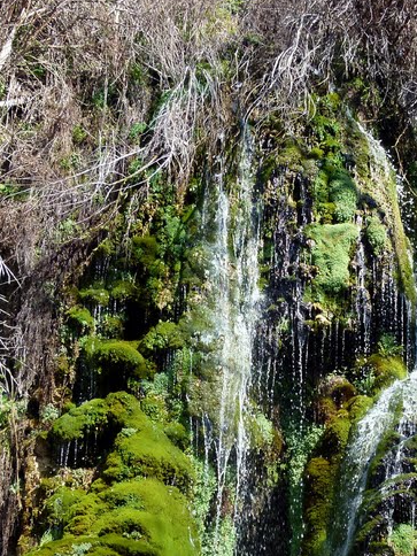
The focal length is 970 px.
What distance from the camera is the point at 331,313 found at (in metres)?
8.34

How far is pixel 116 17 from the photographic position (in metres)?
10.9

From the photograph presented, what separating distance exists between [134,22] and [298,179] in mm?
3007

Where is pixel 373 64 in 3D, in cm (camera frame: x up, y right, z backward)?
(226, 176, -1035)

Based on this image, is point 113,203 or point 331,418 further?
point 113,203

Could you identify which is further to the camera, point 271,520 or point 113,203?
point 113,203

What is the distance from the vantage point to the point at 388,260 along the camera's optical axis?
8.61m

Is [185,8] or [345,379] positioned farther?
[185,8]

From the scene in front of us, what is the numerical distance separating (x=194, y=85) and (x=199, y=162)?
88 cm

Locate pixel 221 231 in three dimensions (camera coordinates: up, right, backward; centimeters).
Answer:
(42, 12, -898)

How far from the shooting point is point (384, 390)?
7839mm

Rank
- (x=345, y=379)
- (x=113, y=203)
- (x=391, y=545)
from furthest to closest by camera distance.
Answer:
(x=113, y=203) → (x=345, y=379) → (x=391, y=545)

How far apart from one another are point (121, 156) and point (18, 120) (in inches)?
61.5

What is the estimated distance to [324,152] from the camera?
927 centimetres

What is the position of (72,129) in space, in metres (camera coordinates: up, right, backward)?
(1.55, -1.41, -10.46)

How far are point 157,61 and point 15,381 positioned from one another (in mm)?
3910

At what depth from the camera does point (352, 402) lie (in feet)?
25.7

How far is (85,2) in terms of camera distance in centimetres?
1106

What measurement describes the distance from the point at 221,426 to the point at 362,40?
4794mm

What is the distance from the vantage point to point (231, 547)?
7528mm

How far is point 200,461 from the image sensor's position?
7.82 meters

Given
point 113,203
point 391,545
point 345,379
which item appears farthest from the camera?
point 113,203

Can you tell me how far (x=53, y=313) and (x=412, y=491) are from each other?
3807 millimetres
